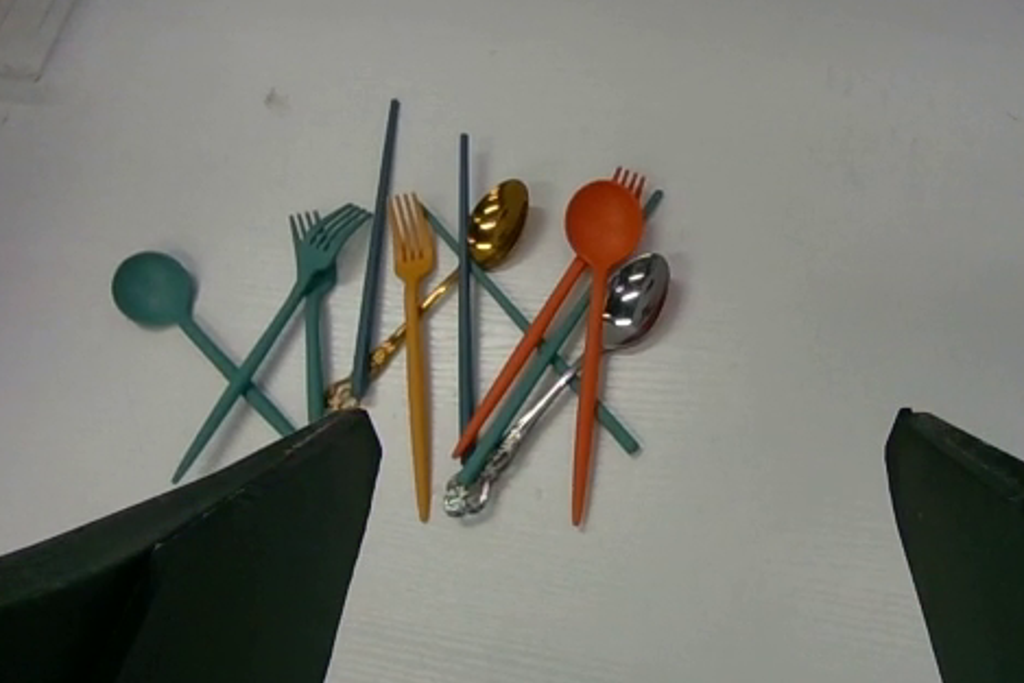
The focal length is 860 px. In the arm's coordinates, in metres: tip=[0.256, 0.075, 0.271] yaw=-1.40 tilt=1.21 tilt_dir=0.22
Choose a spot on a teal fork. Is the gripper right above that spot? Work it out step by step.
Teal fork: pixel (319, 241)
Spot straight below the gripper: (709, 554)
Offset right in the image ≈ -0.214 m
Offset up in the image ≈ 0.171 m
Image right, in the arm's axes = (cos(yaw), sin(yaw)) = (cos(-1.40), sin(-1.40)) = (0.170, -0.985)
Image up, in the arm's axes = (-sin(yaw), cos(yaw)) = (0.985, 0.170)
Move = offset right × image right + offset up × image up = -0.214 × (0.170, -0.985) + 0.171 × (0.985, 0.170) = (0.132, 0.240) m
Target = tip + move = (0.256, 0.075) + (0.132, 0.240) = (0.388, 0.315) m
Distance to move = √(0.132² + 0.240²) = 0.274 m
Lined up (within 0.02 m)? 0.274 ≥ 0.02, so no
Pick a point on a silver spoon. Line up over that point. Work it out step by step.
Silver spoon: pixel (636, 295)
Spot straight below the gripper: (709, 554)
Offset right in the image ≈ -0.032 m
Offset up in the image ≈ 0.122 m
Image right, in the arm's axes = (cos(yaw), sin(yaw)) = (cos(-1.40), sin(-1.40)) = (0.170, -0.985)
Image up, in the arm's axes = (-sin(yaw), cos(yaw)) = (0.985, 0.170)
Move = offset right × image right + offset up × image up = -0.032 × (0.170, -0.985) + 0.122 × (0.985, 0.170) = (0.115, 0.052) m
Target = tip + move = (0.256, 0.075) + (0.115, 0.052) = (0.371, 0.127) m
Distance to move = √(0.115² + 0.052²) = 0.126 m
Lined up already (within 0.02 m)? 0.126 ≥ 0.02, so no
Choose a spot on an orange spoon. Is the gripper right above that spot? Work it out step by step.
Orange spoon: pixel (601, 214)
Spot straight below the gripper: (709, 554)
Offset right in the image ≈ -0.051 m
Offset up in the image ≈ 0.170 m
Image right, in the arm's axes = (cos(yaw), sin(yaw)) = (cos(-1.40), sin(-1.40)) = (0.170, -0.985)
Image up, in the arm's axes = (-sin(yaw), cos(yaw)) = (0.985, 0.170)
Move = offset right × image right + offset up × image up = -0.051 × (0.170, -0.985) + 0.170 × (0.985, 0.170) = (0.159, 0.079) m
Target = tip + move = (0.256, 0.075) + (0.159, 0.079) = (0.415, 0.154) m
Distance to move = √(0.159² + 0.079²) = 0.178 m
Lined up (within 0.02 m)? 0.178 ≥ 0.02, so no
